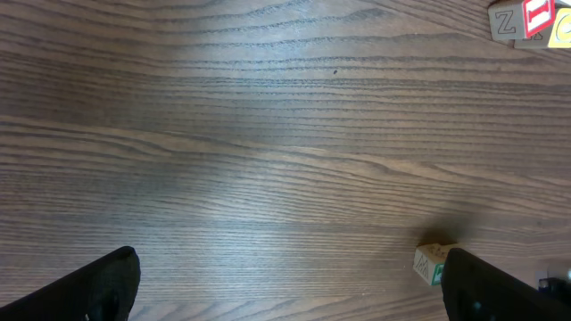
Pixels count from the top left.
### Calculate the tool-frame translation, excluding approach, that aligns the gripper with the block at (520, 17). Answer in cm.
The gripper should go 18.7 centimetres to the right and 7.5 centimetres up.

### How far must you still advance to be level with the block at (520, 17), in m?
About 0.185 metres.

